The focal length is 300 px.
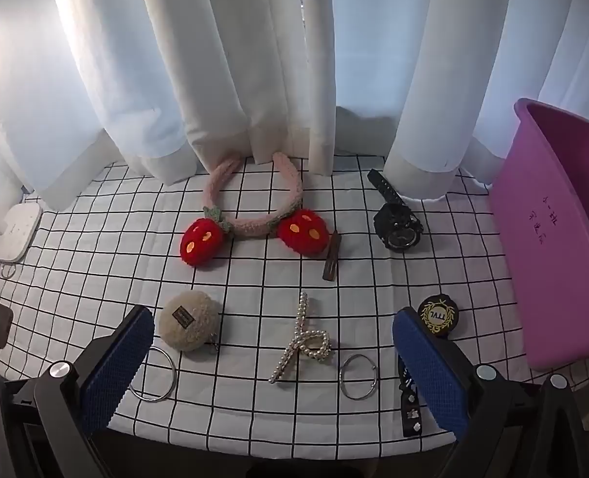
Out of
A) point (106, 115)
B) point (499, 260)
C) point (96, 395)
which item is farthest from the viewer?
point (499, 260)

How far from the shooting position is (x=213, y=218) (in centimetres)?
39.5

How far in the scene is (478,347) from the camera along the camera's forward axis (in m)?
0.323

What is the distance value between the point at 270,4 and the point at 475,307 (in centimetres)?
45.9

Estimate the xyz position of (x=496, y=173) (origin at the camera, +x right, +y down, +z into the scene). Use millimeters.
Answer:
(344, -105, 414)

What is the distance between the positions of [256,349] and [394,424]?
18.9 cm

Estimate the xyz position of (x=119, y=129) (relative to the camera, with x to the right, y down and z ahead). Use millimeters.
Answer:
(-262, -163, 373)

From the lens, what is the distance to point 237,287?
1.249ft

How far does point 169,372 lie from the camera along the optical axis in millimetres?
321

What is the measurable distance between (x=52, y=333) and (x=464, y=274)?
0.625 meters

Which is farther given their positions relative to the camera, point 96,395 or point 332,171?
point 332,171

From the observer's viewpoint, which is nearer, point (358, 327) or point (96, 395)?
point (96, 395)

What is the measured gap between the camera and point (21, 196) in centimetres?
47.9

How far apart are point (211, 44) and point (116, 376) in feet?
1.157

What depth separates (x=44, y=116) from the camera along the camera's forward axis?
1.082ft

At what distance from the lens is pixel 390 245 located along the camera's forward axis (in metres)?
0.388

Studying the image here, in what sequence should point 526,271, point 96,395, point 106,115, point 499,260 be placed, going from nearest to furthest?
point 96,395
point 526,271
point 106,115
point 499,260

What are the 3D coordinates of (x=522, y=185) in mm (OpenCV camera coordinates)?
(320, -68, 323)

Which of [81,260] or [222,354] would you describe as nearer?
[222,354]

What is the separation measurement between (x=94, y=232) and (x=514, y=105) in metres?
0.682

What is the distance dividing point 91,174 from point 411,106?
0.572 meters

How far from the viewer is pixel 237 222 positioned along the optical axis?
0.394 metres

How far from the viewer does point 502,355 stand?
0.312m
